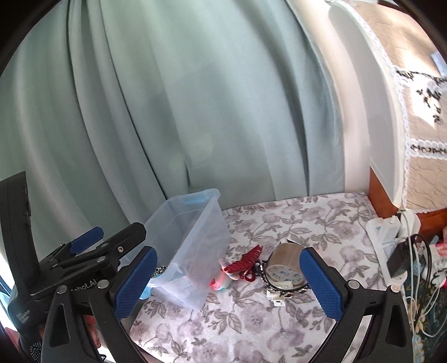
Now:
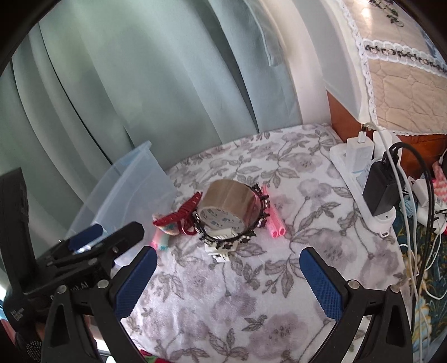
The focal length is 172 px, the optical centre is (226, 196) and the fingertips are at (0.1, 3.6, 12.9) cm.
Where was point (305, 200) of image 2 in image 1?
[344, 262]
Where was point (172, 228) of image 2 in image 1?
[236, 274]
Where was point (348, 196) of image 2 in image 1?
[375, 261]
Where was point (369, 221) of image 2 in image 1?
[387, 281]
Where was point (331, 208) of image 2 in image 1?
[362, 270]
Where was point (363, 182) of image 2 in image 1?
[388, 253]
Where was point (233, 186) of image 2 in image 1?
[296, 248]
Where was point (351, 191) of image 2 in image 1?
[378, 257]
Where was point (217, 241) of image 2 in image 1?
[280, 291]
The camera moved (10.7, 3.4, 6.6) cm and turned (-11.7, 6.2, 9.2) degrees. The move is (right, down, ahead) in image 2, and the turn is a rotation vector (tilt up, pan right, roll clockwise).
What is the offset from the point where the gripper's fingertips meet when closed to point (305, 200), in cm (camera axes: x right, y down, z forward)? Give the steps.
In image 1: (344, 262)
Lens distortion: too large to triangulate
Depth by eye ≈ 27.2 cm
Right of the camera ≈ 13.4 cm
Down from the camera ≈ 0.5 cm
Offset = (right, down, depth) - fingertips = (13.4, 0.5, 27.2) - (0.1, 3.6, 12.9) = (13.3, -3.1, 14.3) cm
If I closed now, would that point be between the fingertips? no
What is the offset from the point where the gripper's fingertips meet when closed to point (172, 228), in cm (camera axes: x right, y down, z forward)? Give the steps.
In image 1: (236, 274)
Lens distortion: too large to triangulate
Depth by eye ≈ 31.5 cm
Right of the camera ≈ -10.4 cm
Down from the camera ≈ 6.0 cm
Offset = (right, down, depth) - fingertips = (-10.4, 6.0, 31.5) - (0.1, 3.6, 12.9) = (-10.5, 2.4, 18.6) cm
If I closed now, would that point be between the fingertips? no
